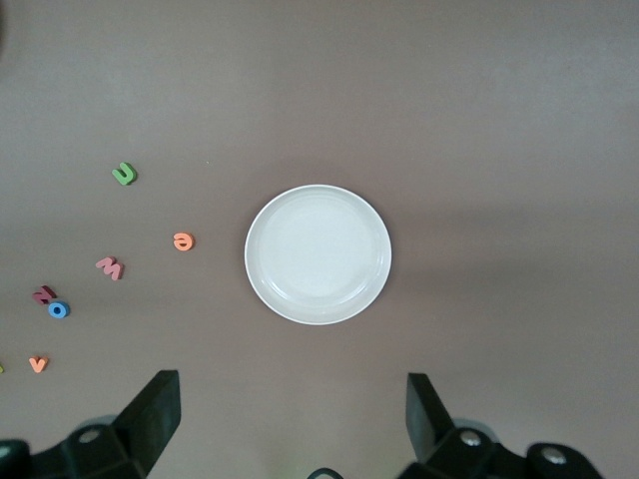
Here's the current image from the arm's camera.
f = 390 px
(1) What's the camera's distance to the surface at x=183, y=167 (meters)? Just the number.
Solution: 0.516
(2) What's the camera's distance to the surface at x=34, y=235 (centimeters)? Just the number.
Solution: 54.1
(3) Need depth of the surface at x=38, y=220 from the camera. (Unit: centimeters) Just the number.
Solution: 53.5
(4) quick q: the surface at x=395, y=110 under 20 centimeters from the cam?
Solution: Nope
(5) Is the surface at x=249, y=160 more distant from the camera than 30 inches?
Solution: Nope
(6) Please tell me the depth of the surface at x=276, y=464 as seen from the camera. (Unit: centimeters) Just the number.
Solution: 64.4
